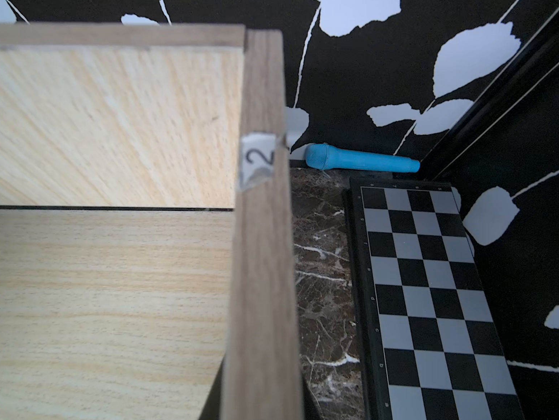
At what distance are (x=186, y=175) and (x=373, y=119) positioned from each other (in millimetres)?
408

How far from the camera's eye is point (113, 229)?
0.514 feet

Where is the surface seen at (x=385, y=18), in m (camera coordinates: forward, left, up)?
(0.306, -0.125, 0.213)

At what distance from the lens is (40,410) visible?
0.387ft

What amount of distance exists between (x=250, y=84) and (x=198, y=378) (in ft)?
0.273

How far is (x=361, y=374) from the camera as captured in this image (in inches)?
13.89

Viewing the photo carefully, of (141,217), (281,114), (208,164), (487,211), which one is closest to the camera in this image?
(281,114)

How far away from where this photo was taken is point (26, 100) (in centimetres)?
7.8

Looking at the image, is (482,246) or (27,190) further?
(482,246)

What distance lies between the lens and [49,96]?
0.078 meters

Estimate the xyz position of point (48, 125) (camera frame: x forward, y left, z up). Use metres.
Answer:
(0.087, 0.091, 0.031)

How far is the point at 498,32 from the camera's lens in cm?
32.8

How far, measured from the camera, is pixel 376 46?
333 mm

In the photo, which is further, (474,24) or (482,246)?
(482,246)

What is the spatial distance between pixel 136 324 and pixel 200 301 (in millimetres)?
40

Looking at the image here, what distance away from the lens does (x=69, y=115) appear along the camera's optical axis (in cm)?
8.4

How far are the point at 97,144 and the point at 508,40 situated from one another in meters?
0.466
